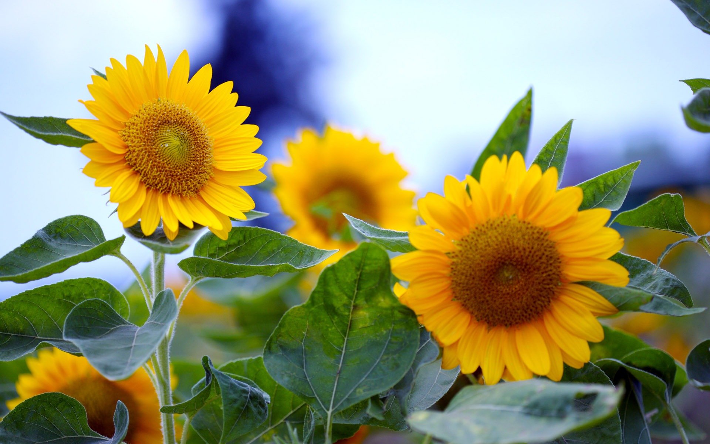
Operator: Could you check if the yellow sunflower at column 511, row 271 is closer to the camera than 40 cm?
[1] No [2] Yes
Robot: 1
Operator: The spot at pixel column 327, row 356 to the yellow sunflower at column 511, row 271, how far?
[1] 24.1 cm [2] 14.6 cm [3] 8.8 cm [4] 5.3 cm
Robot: 2
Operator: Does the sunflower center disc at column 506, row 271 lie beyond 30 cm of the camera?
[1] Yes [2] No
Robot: 1
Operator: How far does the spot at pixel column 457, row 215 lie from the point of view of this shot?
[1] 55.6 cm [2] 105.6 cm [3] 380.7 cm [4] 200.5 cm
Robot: 1
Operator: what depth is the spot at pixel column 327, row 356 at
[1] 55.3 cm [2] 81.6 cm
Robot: 1
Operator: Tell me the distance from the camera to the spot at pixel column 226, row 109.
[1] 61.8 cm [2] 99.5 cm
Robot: 1
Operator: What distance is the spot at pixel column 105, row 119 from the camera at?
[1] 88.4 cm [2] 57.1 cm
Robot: 2
